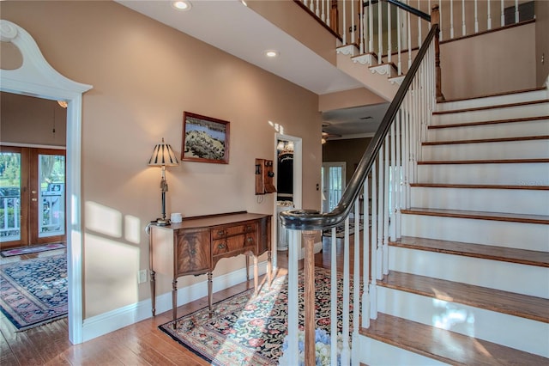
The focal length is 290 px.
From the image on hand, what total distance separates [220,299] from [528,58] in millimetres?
4838

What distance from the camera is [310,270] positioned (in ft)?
3.71

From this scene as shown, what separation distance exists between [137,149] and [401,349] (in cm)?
251

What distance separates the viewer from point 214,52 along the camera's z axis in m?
3.31

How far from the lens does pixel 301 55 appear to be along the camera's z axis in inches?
135

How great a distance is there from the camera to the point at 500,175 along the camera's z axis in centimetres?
220

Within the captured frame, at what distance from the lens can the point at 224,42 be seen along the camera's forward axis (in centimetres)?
319

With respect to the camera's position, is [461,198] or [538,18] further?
[538,18]

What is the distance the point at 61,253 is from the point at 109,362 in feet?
13.1

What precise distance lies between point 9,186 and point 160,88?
476cm

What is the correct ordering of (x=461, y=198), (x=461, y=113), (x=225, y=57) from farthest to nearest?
1. (x=225, y=57)
2. (x=461, y=113)
3. (x=461, y=198)

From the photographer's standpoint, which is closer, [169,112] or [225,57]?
[169,112]

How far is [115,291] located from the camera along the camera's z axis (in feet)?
8.21

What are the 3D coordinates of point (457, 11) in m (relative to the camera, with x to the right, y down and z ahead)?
(2.83, -2.64, 4.49)

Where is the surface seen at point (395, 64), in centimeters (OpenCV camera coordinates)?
(165, -160, 395)

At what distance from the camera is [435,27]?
9.82 feet

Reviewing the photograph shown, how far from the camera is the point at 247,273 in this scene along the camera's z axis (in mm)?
3693

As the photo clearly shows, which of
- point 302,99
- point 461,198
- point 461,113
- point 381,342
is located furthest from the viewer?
point 302,99

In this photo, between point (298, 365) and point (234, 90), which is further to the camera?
point (234, 90)

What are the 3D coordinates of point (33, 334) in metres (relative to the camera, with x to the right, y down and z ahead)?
(-1.98, 1.24, 2.38)

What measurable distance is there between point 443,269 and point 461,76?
141 inches

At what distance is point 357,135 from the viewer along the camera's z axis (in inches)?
349

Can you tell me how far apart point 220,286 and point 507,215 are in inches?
110
